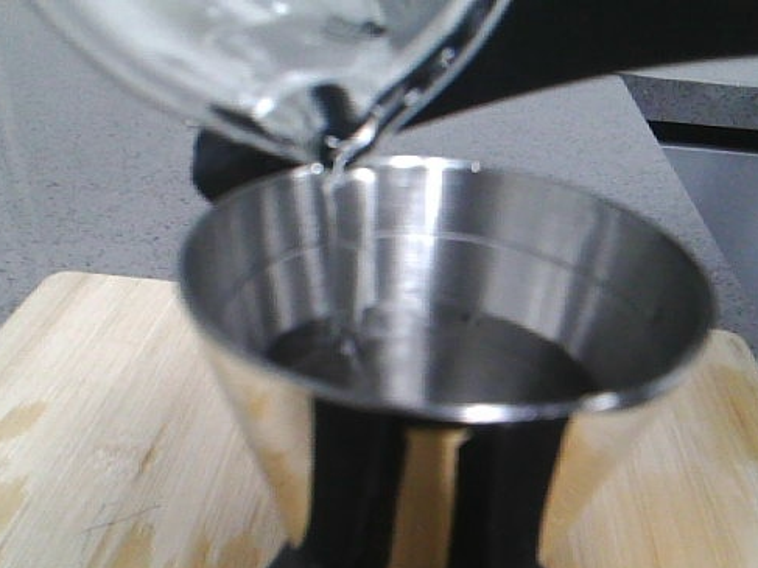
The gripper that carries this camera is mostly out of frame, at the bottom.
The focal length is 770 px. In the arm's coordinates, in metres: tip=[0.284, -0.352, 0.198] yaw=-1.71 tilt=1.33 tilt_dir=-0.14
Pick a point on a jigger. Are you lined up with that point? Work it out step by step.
Jigger: at (444, 366)
Where the gripper would land if lowered straight down: (402, 560)
Error right in the image ≈ 0.004 m
Error up in the image ≈ -0.001 m
Image right, in the arm's axes = (cos(yaw), sin(yaw)) = (cos(-1.71), sin(-1.71)) = (-0.139, -0.990)
Image up, in the arm's axes = (-sin(yaw), cos(yaw)) = (0.990, -0.139)
Move = error right × image right + error up × image up = 0.004 × (-0.139, -0.990) + (-0.001) × (0.990, -0.139) = (-0.002, -0.004) m
Goal = tip + move = (0.284, -0.352) + (-0.002, -0.004) = (0.282, -0.356) m
Distance to move = √((-0.002)² + (-0.004)²) = 0.004 m
Lined up (within 0.02 m)? 0.004 < 0.02, so yes
